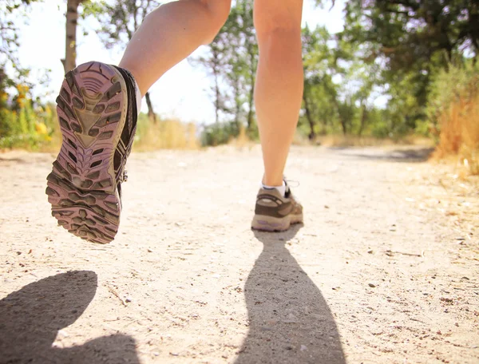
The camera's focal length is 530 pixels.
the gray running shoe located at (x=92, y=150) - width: 9.8 cm
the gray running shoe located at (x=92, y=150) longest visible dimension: 25.5 cm
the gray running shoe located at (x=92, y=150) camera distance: 77.3 cm
